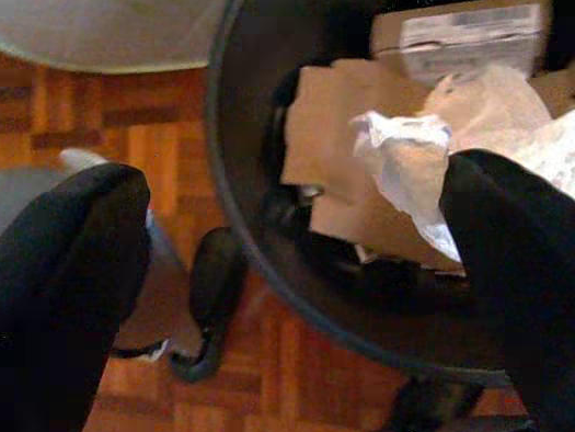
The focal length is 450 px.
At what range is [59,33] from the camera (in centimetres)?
42.8

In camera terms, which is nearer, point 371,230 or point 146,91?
point 371,230

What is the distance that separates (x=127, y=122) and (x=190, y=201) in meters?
0.15

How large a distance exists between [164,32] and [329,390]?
0.46 metres

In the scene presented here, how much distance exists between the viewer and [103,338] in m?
0.08

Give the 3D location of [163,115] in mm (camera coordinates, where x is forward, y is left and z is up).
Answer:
(607, 171, 138)

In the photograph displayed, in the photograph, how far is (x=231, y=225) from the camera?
254mm

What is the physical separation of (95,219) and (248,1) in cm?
22.0

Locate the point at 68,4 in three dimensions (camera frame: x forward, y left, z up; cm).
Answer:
(37.5, 18.8, 18.1)

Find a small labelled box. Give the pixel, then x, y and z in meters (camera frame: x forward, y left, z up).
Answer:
(470,27), at (0.323, -0.137, 0.141)

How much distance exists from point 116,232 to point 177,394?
60.3 centimetres

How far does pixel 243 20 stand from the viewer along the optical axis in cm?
25.8

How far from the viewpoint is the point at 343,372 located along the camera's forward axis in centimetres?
56.0

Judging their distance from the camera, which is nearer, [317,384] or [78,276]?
[78,276]

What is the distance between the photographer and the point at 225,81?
10.25 inches

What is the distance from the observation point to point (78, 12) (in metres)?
0.39

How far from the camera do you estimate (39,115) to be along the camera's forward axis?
0.67 metres
